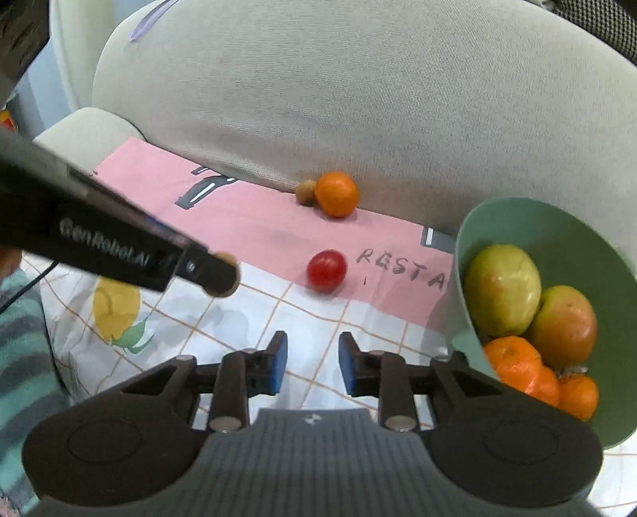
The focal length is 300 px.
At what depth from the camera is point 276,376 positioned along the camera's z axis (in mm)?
97

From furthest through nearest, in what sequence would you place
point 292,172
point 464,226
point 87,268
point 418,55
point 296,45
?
point 292,172
point 296,45
point 418,55
point 464,226
point 87,268

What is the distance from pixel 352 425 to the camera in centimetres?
5.4

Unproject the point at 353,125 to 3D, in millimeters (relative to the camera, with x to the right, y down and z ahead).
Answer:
(30, -139, 263)

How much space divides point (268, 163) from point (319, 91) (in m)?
0.10

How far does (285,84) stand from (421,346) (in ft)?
0.92

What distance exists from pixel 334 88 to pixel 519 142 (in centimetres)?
18.3

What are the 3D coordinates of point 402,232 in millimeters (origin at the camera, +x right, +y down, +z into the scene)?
(77, -34, 278)

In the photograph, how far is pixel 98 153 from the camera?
0.892 ft

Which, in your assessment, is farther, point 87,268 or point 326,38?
point 326,38

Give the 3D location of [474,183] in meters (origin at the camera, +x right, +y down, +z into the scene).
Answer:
(0.143, -0.080, 0.246)

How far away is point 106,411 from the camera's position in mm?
48

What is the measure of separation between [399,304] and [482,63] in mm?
230

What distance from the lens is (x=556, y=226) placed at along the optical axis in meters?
0.20

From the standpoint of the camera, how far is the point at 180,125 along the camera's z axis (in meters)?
0.33

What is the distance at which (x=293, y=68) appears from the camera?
253mm

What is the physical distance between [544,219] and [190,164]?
15.94 inches

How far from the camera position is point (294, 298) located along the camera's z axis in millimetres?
224

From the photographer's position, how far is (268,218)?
28.3cm

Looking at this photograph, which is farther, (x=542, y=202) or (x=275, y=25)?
(x=275, y=25)

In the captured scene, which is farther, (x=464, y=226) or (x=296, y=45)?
(x=296, y=45)

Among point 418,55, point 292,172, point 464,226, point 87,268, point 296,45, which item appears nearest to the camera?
point 87,268

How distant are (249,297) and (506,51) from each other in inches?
12.39
